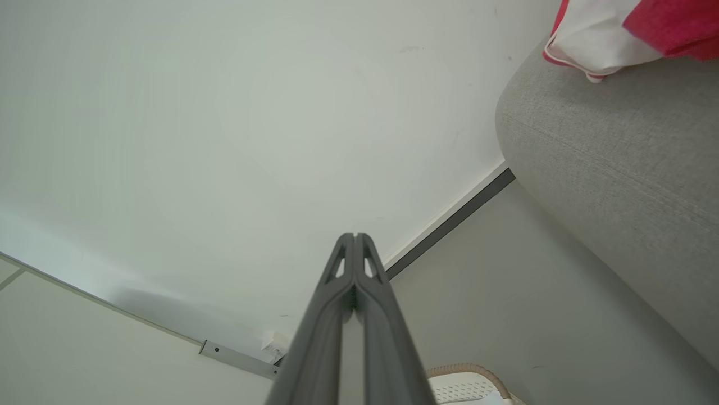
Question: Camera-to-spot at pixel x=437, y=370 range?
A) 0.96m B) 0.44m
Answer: B)

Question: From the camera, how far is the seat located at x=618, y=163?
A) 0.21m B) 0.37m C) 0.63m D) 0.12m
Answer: A)

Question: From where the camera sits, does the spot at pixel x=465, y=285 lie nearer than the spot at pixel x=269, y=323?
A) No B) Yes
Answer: B)

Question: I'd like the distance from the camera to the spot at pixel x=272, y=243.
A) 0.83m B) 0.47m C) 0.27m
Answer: A)

